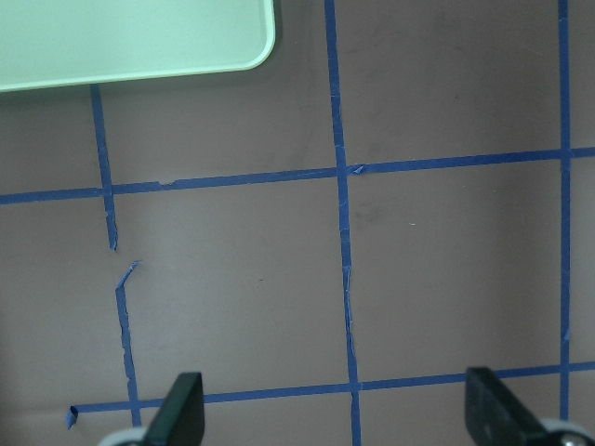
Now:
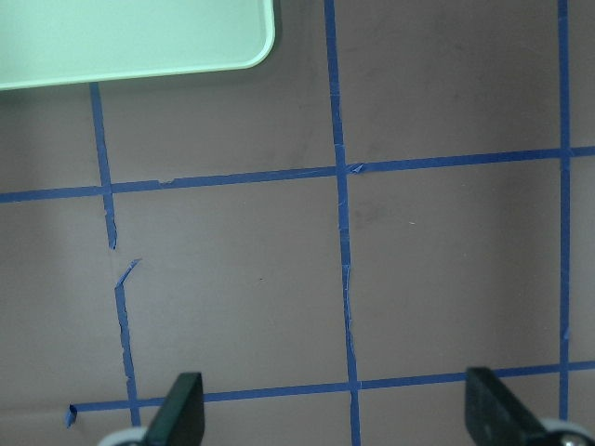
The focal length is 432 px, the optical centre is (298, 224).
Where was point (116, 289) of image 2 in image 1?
[117, 290]
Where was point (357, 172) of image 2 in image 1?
[358, 173]
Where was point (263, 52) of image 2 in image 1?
[263, 53]
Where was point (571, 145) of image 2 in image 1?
[571, 146]
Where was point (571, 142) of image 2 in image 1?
[571, 143]
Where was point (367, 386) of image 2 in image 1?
[368, 387]
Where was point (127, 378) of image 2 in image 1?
[128, 379]
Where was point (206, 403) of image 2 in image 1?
[207, 404]
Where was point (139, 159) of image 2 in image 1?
[140, 160]
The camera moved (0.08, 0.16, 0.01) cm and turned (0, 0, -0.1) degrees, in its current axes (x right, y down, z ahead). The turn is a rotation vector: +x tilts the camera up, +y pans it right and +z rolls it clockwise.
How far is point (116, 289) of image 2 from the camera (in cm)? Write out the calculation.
Same point in image 1: (117, 290)
Lens distortion: small
Without the rotation = (117, 290) rotated by (0, 0, 0.1) degrees = (117, 290)
Shift in x = 117 - 116 = 1 px, too small to triangulate
Depth ~ 45.9 cm
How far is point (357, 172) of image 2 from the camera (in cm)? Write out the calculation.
Same point in image 1: (358, 173)
Lens distortion: small
Without the rotation = (358, 173) rotated by (0, 0, 0.1) degrees = (358, 173)
Shift in x = 358 - 357 = 1 px, too small to triangulate
Depth ~ 45.0 cm
